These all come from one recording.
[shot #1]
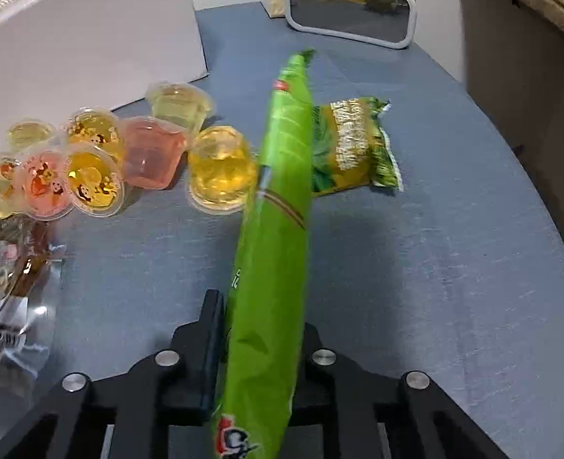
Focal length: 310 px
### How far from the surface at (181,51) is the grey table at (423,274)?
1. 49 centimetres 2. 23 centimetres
2. 23 centimetres

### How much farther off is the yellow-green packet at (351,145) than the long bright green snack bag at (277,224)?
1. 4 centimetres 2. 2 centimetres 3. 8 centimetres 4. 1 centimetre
3. 8 centimetres

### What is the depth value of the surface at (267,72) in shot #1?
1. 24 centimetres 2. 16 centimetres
1. 24 centimetres

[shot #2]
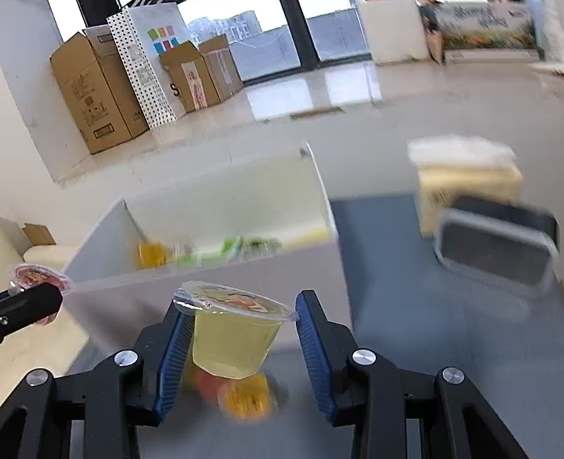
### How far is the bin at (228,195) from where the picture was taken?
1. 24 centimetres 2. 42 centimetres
2. 42 centimetres

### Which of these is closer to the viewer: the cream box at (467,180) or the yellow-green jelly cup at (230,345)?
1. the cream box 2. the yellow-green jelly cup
2. the yellow-green jelly cup

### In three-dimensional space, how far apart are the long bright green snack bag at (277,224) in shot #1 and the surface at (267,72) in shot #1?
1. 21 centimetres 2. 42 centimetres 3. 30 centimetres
1. 21 centimetres

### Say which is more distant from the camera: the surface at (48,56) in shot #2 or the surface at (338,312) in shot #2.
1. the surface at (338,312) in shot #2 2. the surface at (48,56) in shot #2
2. the surface at (48,56) in shot #2

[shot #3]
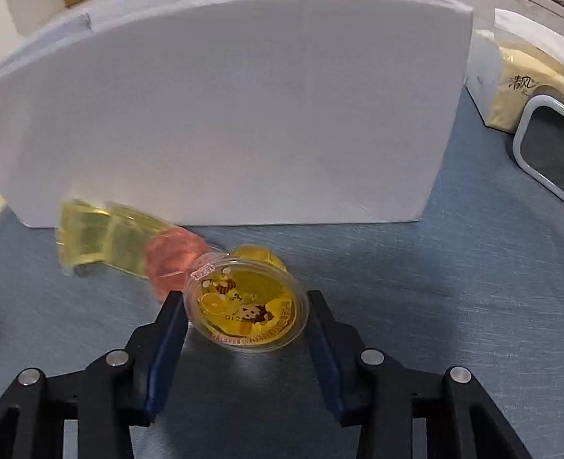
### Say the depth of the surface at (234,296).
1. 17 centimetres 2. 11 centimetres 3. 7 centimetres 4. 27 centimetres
2. 11 centimetres

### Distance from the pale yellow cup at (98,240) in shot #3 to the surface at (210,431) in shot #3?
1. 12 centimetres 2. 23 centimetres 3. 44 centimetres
1. 12 centimetres

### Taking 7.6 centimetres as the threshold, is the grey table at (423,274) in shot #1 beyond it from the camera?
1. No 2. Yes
2. Yes

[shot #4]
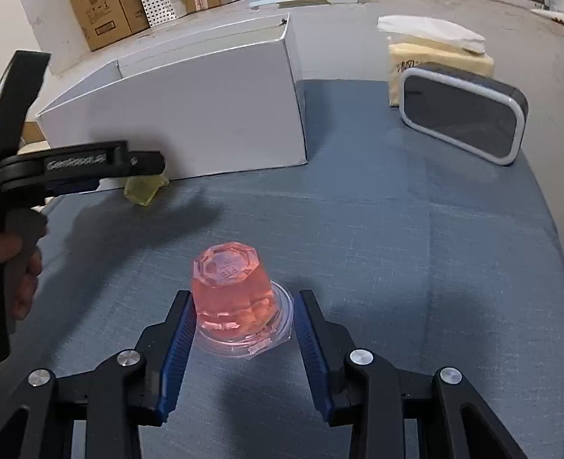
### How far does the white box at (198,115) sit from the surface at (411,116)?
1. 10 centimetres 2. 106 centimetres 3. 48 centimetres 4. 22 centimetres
4. 22 centimetres

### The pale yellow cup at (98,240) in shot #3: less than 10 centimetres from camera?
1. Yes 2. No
2. No

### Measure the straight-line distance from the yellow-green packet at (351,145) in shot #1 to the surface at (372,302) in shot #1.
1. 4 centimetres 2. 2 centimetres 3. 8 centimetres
3. 8 centimetres

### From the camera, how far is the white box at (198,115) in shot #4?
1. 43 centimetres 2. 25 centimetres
2. 25 centimetres

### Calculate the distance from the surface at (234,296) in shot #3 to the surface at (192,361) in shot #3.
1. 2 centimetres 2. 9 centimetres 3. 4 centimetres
3. 4 centimetres

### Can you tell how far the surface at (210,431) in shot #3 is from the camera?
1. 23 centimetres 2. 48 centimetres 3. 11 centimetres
3. 11 centimetres

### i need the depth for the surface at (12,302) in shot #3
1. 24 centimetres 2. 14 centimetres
2. 14 centimetres

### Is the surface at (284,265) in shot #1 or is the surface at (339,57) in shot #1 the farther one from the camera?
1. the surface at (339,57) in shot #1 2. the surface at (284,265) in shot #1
1. the surface at (339,57) in shot #1

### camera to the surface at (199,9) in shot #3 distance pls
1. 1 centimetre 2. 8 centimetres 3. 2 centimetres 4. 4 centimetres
2. 8 centimetres

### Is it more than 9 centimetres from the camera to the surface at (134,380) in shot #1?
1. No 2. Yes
1. No

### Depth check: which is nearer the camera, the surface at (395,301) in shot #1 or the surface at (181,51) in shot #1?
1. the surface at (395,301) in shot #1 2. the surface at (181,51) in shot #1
1. the surface at (395,301) in shot #1

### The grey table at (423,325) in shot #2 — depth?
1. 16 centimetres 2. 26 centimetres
2. 26 centimetres

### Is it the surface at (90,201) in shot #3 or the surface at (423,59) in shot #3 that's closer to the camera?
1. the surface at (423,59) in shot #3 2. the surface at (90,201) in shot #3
1. the surface at (423,59) in shot #3

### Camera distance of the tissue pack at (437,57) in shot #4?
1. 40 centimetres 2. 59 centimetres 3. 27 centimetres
3. 27 centimetres

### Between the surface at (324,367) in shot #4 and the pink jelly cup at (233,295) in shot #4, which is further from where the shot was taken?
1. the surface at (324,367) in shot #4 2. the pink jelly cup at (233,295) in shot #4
2. the pink jelly cup at (233,295) in shot #4

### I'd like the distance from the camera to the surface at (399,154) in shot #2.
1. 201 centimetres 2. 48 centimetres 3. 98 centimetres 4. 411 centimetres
2. 48 centimetres

